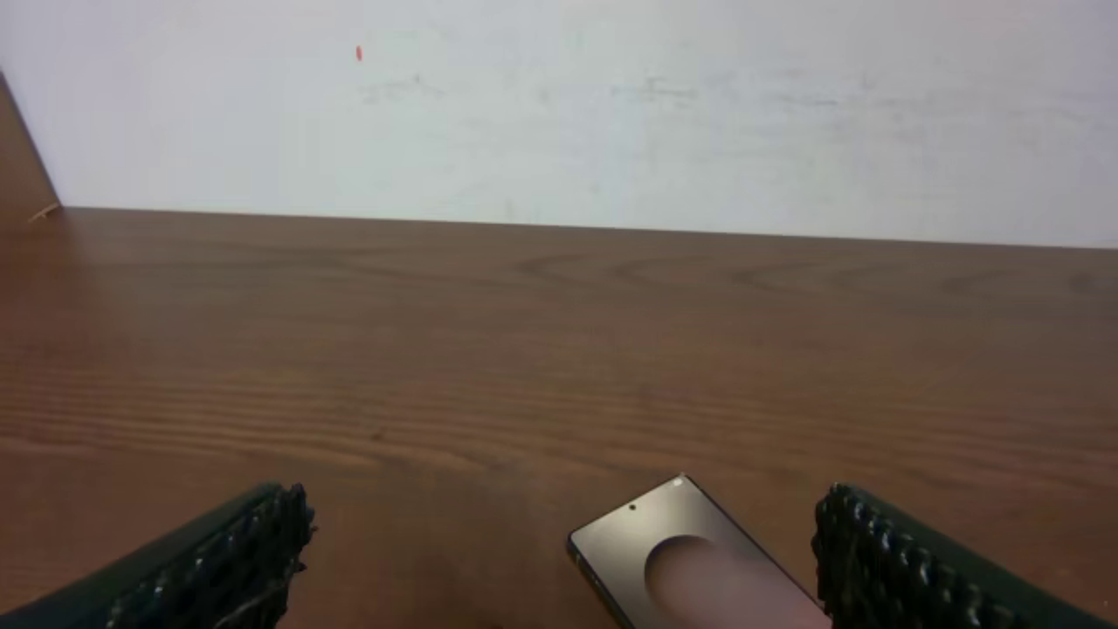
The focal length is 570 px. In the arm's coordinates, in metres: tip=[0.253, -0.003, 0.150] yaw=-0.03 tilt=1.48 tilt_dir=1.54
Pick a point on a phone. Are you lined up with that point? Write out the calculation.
Phone: at (682, 573)
Spot straight below the gripper: below the picture
Offset right in the picture ≈ 0.060 m
Offset up in the picture ≈ 0.097 m
Picture right, in the arm's axes = (cos(yaw), sin(yaw)) = (cos(-0.03), sin(-0.03)) = (1.000, -0.030)
Picture up, in the arm's axes = (-sin(yaw), cos(yaw)) = (0.030, 1.000)
Move = offset right × picture right + offset up × picture up = 0.060 × (1.000, -0.030) + 0.097 × (0.030, 1.000) = (0.063, 0.095) m
Goal = tip + move = (0.253, -0.003) + (0.063, 0.095) = (0.316, 0.092) m
Length of the move = √(0.063² + 0.095²) = 0.114 m
Lined up (within 0.02 m)? 0.114 ≥ 0.02, so no
